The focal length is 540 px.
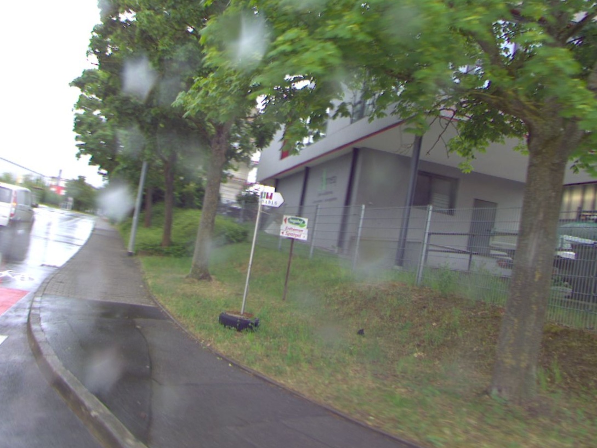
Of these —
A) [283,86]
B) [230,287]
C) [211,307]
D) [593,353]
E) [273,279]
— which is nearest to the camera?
[283,86]

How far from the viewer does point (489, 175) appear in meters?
19.7

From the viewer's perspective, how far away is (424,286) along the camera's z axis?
33.9 ft

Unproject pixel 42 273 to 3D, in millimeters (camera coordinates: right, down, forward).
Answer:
(-5634, 1064, 11322)

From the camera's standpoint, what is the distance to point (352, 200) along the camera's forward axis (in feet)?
61.6

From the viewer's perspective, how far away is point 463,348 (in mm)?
7482

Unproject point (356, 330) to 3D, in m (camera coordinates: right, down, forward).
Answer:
(0.90, 1.63, 8.79)

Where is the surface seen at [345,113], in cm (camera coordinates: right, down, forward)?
(44, -104, 538)

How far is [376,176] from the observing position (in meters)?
18.6

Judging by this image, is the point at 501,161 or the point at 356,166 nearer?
the point at 501,161

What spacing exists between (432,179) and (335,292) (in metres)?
9.87

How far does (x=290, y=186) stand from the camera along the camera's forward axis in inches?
1079

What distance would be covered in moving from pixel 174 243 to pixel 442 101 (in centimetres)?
1624

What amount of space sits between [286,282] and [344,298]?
2.31 meters

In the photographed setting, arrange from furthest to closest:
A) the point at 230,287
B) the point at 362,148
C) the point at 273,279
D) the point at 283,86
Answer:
the point at 362,148, the point at 273,279, the point at 230,287, the point at 283,86

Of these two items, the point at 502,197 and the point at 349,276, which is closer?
the point at 349,276

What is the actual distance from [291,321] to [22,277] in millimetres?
5708

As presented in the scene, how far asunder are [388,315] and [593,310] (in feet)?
9.39

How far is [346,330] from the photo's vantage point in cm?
876

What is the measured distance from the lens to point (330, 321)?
367 inches

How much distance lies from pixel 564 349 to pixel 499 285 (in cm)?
219

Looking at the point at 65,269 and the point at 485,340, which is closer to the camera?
the point at 485,340

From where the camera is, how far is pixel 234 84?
17.0 ft
